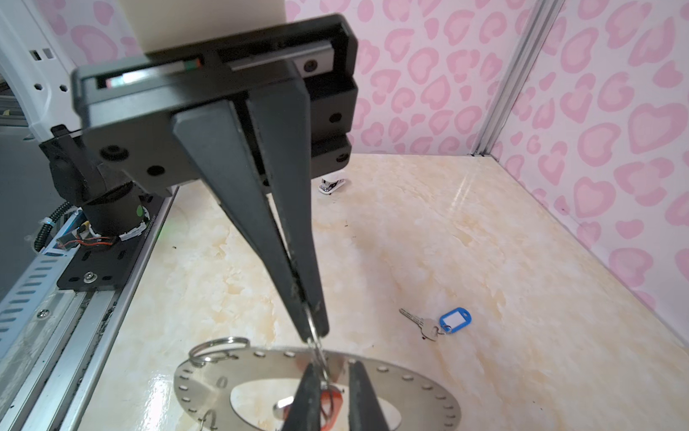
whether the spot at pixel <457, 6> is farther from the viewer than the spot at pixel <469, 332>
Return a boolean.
true

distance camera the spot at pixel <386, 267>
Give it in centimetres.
The spot at pixel <386, 267> sits 41.9 centimeters from the camera.

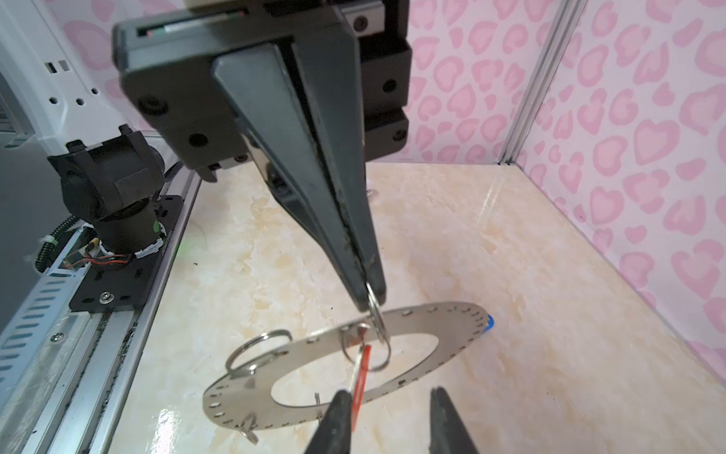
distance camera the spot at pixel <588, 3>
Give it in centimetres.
The spot at pixel <588, 3> sits 59.8 centimeters from the camera.

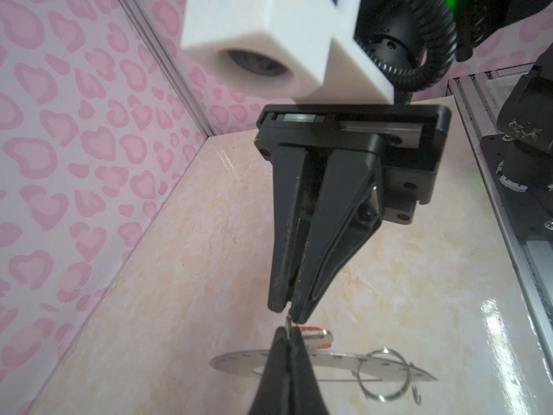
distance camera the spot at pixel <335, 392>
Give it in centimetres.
The spot at pixel <335, 392> sits 27.2 centimeters from the camera.

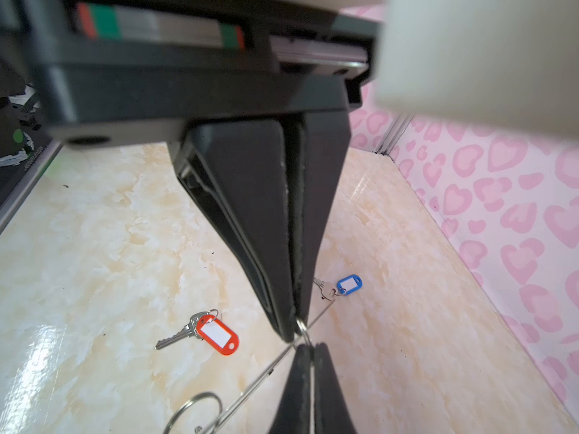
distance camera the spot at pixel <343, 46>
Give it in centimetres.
The spot at pixel <343, 46> sits 8.1 centimeters from the camera.

